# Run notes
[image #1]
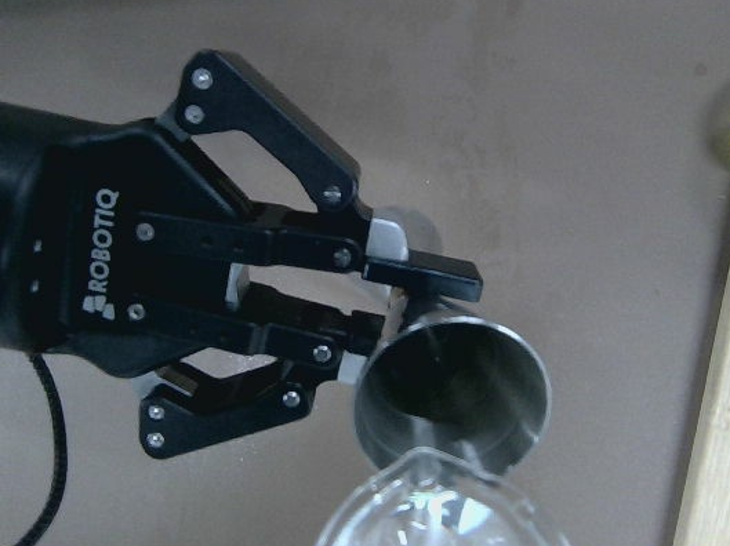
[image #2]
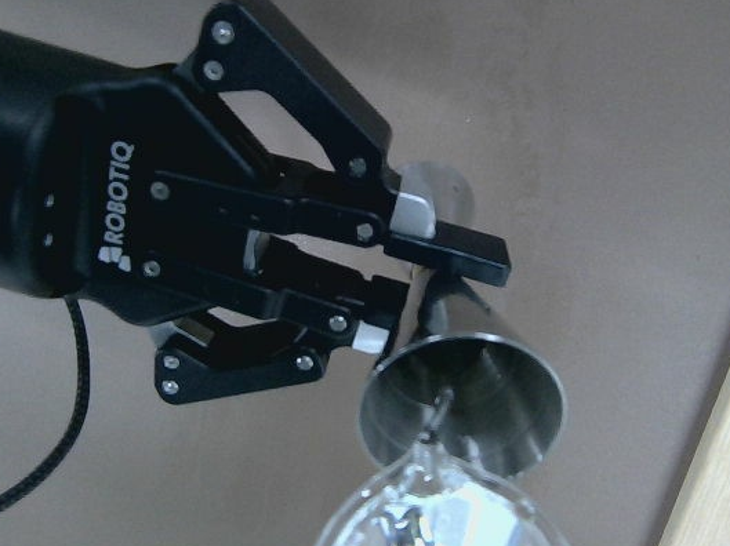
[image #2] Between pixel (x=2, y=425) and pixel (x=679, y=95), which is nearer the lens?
Pixel (x=679, y=95), I think.
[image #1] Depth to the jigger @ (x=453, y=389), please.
I'd estimate 18.1 centimetres.
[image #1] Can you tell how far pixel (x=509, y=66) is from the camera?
I'd say 36.8 centimetres.
